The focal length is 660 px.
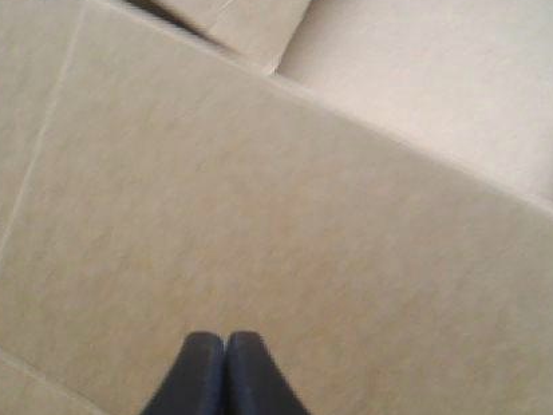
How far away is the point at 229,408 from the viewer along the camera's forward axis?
99mm

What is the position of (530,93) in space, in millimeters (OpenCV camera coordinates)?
(125, -57, 342)

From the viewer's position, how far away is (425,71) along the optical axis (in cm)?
34.9

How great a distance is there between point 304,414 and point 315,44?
0.951 feet

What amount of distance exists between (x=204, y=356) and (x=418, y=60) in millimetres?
278

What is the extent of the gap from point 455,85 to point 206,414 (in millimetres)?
290

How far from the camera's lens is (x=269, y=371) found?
0.335 ft

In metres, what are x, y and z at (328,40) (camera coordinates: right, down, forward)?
(0.027, -0.089, 0.357)

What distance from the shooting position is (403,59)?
13.85 inches

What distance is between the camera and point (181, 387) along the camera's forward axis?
3.74 inches

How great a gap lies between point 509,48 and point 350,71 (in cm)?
7.8

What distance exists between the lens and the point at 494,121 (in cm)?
34.1

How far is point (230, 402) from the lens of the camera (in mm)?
98

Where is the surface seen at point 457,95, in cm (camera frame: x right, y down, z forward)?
(9.0, -5.6, 34.5)

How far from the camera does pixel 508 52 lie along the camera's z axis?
34.7cm

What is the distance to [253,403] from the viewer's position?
92mm
